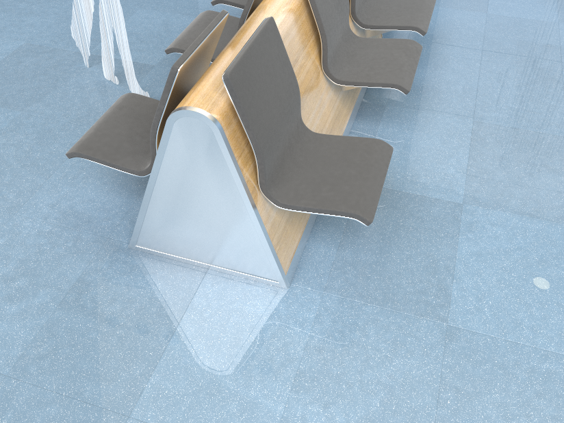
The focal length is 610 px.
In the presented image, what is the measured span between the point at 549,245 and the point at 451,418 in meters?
1.03

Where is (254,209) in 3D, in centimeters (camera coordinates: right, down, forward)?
(-10, -1, 226)

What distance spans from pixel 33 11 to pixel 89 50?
1100 millimetres

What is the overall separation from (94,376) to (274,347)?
2.16 feet

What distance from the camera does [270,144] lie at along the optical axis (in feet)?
7.41

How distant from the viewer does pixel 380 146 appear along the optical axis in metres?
2.55

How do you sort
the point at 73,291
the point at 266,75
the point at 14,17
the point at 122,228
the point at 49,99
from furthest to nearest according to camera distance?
the point at 14,17 → the point at 49,99 → the point at 122,228 → the point at 73,291 → the point at 266,75

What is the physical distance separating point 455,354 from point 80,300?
1.47m

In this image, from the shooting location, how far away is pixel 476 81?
3.76 m

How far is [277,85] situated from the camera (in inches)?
92.0

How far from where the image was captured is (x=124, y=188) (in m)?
2.94

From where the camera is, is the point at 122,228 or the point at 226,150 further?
the point at 122,228

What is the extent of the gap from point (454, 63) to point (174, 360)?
2.71 meters

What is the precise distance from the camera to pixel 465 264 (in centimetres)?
263

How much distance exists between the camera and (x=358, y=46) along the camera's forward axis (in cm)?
325

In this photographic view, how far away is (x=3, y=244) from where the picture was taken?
264 centimetres

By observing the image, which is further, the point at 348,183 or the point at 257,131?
the point at 348,183

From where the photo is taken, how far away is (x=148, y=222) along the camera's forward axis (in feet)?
8.17

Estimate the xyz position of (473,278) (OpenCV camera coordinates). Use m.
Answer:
(0.79, 0.28, 2.57)

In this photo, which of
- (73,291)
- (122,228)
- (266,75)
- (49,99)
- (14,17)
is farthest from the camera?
(14,17)

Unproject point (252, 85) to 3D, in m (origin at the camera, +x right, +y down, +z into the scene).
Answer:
(-0.11, -0.45, 2.15)

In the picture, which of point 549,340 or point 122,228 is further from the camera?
point 122,228

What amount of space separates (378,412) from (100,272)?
1.25m
